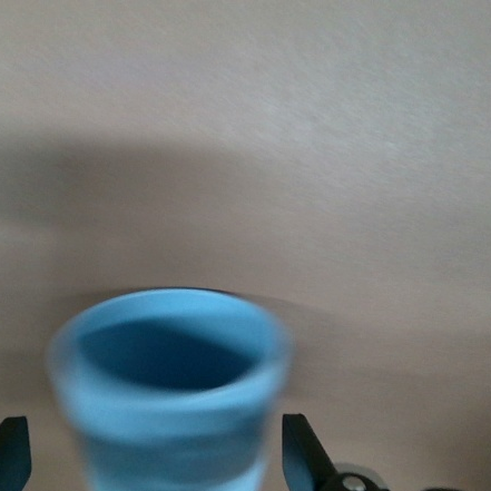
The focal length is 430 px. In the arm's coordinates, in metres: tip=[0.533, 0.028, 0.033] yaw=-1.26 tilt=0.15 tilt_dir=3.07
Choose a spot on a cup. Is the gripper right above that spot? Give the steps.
Cup: pixel (166, 377)
Going straight down, the gripper lands at: (157, 425)
Gap right in the image ≈ 0.002 m
Gap up in the image ≈ 0.009 m
Image right, in the arm's axes = (cos(yaw), sin(yaw)) = (cos(-1.26), sin(-1.26)) = (0.306, -0.952)
Image up, in the arm's axes = (-sin(yaw), cos(yaw)) = (0.952, 0.306)
Move = gap right * image right + gap up * image up = 0.002 * (0.306, -0.952) + 0.009 * (0.952, 0.306) = (0.009, 0.001) m
Goal = tip + move = (0.533, 0.028) + (0.009, 0.001) = (0.542, 0.029) m
Length of the move = sqrt(0.009^2 + 0.001^2) = 0.009 m
Lined up (within 0.02 m)? 0.009 < 0.02, so yes
